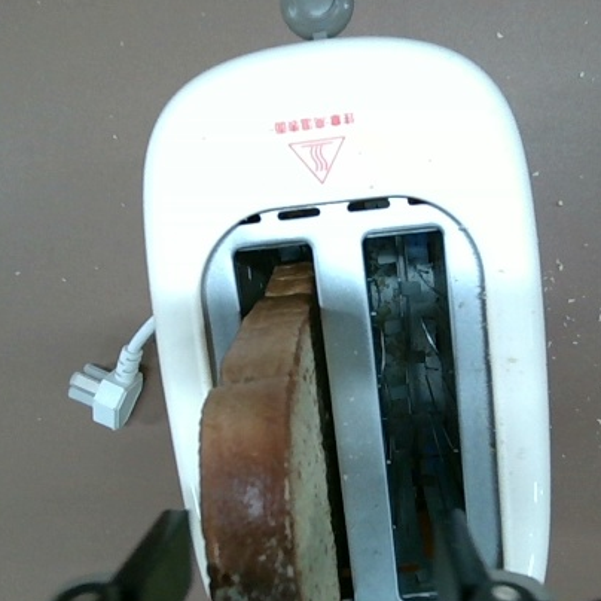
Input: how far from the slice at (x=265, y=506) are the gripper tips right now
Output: 5.0 cm
